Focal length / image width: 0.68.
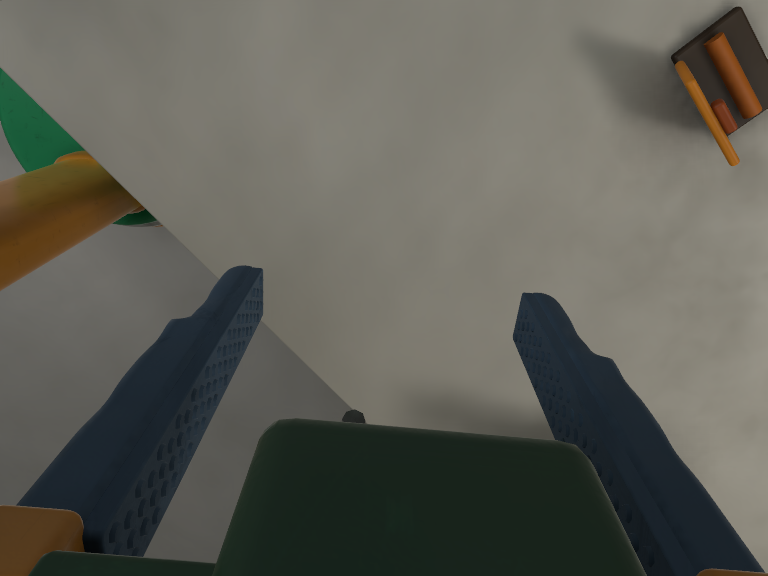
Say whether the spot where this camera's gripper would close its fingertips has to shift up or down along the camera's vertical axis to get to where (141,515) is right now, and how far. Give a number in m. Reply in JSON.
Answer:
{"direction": "down", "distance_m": 0.032}

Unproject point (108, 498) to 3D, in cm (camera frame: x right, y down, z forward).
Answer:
(-4.1, 3.1, 7.9)

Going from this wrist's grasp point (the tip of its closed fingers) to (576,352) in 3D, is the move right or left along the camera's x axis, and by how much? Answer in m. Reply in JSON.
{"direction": "right", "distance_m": 0.046}

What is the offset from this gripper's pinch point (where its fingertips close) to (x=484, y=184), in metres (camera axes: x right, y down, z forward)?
(0.061, -0.070, 0.161)

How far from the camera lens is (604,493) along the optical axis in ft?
0.148

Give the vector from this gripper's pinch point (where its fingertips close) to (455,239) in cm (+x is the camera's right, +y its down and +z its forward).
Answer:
(4.4, -3.7, 17.6)

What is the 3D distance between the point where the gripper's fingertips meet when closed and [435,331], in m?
0.208

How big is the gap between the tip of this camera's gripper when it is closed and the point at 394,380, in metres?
0.230

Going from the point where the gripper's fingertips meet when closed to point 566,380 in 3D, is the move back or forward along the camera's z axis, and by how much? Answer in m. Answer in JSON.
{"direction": "back", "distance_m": 0.045}

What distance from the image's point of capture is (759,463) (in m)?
0.416

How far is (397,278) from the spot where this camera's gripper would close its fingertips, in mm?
188

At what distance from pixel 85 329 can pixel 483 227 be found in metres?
1.200

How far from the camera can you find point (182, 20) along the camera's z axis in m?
0.294

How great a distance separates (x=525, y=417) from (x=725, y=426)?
15.3 cm

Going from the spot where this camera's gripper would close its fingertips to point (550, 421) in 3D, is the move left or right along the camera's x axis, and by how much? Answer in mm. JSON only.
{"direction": "right", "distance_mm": 39}

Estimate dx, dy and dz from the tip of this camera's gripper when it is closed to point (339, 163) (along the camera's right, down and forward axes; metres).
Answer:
(-0.030, -0.082, 0.157)

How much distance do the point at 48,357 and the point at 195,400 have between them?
1418 millimetres

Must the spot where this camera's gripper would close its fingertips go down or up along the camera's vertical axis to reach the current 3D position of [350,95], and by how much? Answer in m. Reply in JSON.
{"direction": "up", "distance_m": 0.118}

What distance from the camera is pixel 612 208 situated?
0.334 meters

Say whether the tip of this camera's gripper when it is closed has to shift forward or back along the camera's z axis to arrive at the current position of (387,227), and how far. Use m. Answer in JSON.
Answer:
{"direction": "forward", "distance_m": 0.173}
